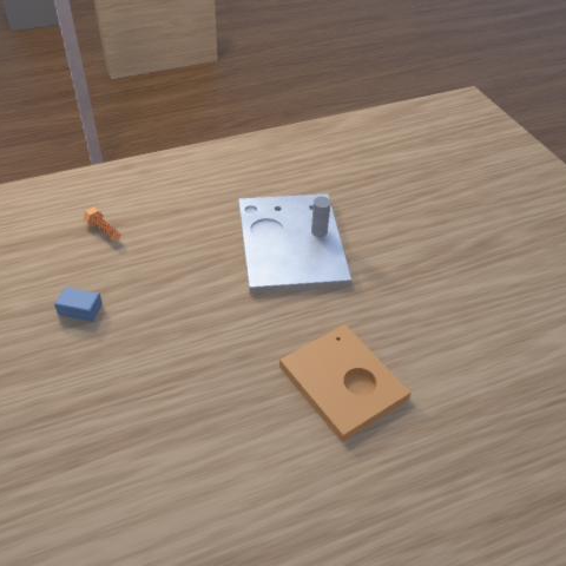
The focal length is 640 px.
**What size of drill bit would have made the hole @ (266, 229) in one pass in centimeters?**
Roughly 3.8 centimeters.

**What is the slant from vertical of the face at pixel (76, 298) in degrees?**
Roughly 90 degrees.

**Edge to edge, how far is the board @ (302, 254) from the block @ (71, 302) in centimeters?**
Roughly 15.1 centimeters.

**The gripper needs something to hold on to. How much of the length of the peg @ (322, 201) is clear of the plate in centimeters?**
Roughly 4.3 centimeters.

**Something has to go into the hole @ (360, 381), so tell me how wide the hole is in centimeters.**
Roughly 3.0 centimeters.

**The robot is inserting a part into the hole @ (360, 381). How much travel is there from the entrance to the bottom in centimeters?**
Roughly 1.0 centimeters.

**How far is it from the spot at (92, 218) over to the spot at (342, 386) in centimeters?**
Roughly 34.8 centimeters.

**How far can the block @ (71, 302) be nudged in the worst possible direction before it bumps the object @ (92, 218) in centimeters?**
Roughly 8.5 centimeters.

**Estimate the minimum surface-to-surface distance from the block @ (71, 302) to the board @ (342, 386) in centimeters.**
Roughly 19.2 centimeters.

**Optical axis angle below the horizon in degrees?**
Roughly 47 degrees.

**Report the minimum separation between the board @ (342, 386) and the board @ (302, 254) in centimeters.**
Roughly 5.9 centimeters.

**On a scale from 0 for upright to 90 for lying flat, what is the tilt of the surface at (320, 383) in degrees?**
Roughly 90 degrees.

